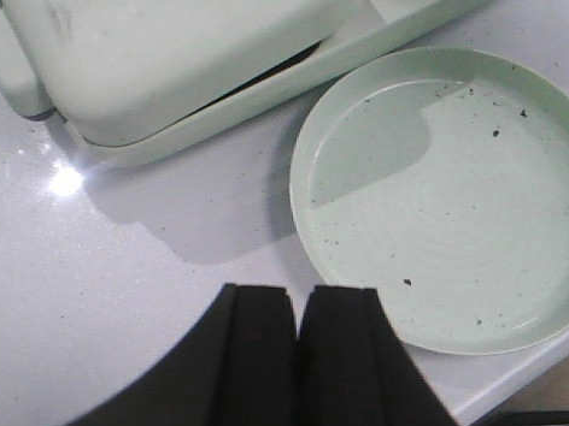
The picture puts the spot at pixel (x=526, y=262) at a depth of 328 mm.
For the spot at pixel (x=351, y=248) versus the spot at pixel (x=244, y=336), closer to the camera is the spot at pixel (x=244, y=336).
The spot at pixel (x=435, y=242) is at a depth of 332 mm.
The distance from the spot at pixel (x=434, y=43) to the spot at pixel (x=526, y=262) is 153 mm.
